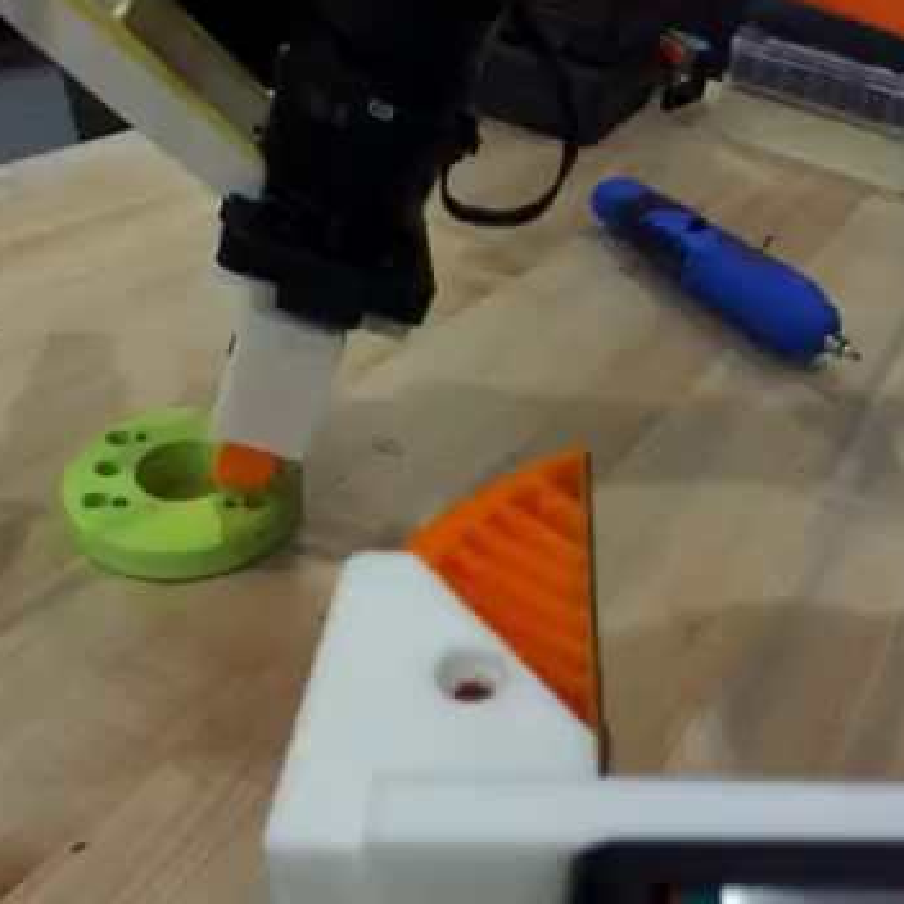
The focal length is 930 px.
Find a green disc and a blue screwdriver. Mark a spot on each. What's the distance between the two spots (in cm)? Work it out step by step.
Green disc: pixel (163, 527), depth ≈ 34.9 cm
Blue screwdriver: pixel (728, 273), depth ≈ 55.9 cm
Gap in the image plane ≈ 27.7 cm
Depth gap = 55.9 − 34.9 = 21.0 cm
Straight-line distance = √(gap in the image plane² + depth gap²) = √(27.7² + 21.0²) = 34.8 cm
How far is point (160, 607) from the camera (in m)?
0.344
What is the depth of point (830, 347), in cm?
55.0
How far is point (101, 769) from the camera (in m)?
0.292
